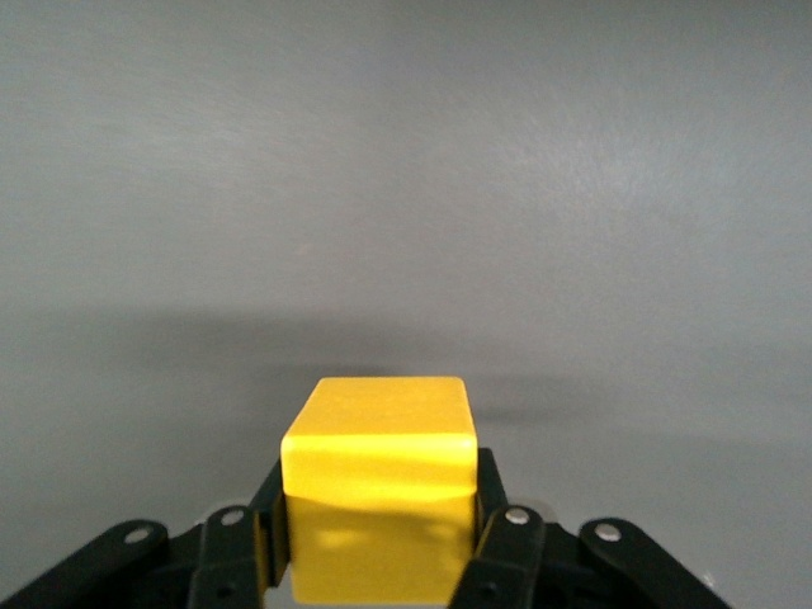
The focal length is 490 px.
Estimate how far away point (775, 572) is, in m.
0.274
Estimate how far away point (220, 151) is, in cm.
24.5
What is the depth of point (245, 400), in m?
0.265
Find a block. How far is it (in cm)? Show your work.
Position in the image: (381, 495)
Endpoints: (282, 491), (477, 491)
Apparent size = 477 − 282 = 195 px
Real size ≈ 5.0 cm
Distance from the camera = focal length × real size / apparent size = 490 × 5.0 / 195 = 12.6 cm
